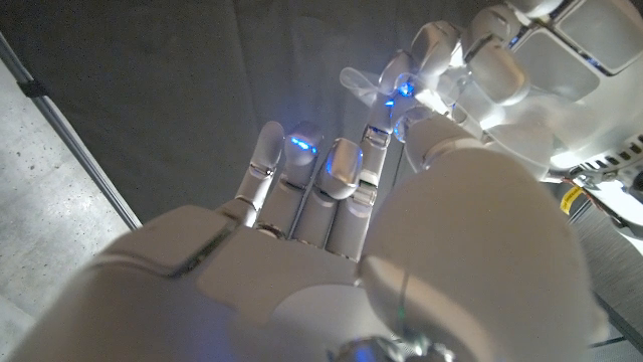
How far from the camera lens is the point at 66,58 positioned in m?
0.397

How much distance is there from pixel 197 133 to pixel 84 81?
197 mm

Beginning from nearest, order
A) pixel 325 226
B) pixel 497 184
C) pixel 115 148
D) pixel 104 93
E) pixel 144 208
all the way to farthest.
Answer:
pixel 497 184
pixel 325 226
pixel 104 93
pixel 115 148
pixel 144 208

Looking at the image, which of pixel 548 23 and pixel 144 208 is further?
pixel 144 208

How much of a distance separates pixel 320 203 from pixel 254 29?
0.412 metres

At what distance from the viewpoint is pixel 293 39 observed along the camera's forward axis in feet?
1.370

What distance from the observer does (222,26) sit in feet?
1.291

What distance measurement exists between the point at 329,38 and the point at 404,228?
45.6cm

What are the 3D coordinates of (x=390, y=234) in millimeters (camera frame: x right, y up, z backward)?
(18, -11, -61)

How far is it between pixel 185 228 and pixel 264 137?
74 millimetres

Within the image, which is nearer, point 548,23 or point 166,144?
point 548,23

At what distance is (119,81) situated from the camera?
427mm

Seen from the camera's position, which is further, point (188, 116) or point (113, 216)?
point (113, 216)

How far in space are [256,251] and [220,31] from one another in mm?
460

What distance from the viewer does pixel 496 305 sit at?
4.8cm

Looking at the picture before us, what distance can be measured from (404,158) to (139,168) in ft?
2.227

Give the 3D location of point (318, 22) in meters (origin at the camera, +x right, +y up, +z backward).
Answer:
(-0.011, 0.281, -0.408)

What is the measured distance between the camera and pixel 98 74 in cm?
41.7

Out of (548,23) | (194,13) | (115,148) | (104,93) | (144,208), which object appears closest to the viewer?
(548,23)

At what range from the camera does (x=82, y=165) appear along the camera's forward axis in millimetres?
529

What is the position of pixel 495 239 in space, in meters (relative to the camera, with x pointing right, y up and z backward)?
(0.041, -0.011, -0.053)

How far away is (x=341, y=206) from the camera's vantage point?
122 mm

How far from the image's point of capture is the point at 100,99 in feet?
1.456
